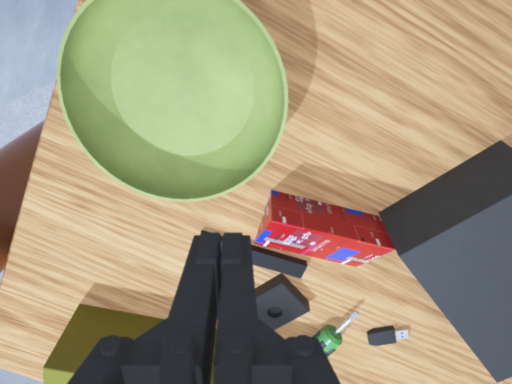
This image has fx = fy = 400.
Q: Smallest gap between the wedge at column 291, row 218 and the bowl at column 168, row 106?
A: 3.0 centimeters
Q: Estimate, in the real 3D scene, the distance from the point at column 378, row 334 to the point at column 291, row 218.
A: 17.6 centimeters
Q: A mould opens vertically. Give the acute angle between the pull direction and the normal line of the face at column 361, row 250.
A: 39 deg
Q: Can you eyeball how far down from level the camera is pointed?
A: 61 deg
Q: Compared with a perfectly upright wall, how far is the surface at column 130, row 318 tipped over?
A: 0 deg
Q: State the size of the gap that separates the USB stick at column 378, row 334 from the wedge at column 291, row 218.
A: 7.9 centimeters
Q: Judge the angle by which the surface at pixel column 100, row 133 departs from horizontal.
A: 55 deg
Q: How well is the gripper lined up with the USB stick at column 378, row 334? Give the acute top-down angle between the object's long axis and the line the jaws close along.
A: 14 deg
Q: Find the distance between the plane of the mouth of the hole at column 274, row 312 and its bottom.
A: 0.5 centimeters
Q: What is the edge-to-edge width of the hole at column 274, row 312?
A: 1.4 centimeters
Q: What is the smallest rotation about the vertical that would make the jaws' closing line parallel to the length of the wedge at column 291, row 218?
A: 14 deg
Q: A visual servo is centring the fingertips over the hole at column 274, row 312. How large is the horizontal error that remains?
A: 18.6 centimeters
